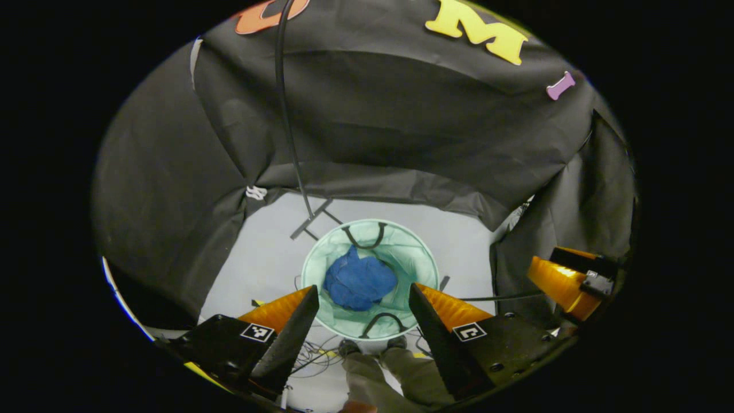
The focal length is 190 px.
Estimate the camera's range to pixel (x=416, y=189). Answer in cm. ~99.1 cm
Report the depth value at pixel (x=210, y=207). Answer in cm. ~68.0 cm
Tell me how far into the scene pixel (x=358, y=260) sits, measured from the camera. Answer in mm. ~566 mm
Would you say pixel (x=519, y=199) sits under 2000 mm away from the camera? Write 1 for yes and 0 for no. 1
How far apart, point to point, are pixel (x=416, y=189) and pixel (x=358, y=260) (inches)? ~23.9 in
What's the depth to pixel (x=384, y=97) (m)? ~0.481 m
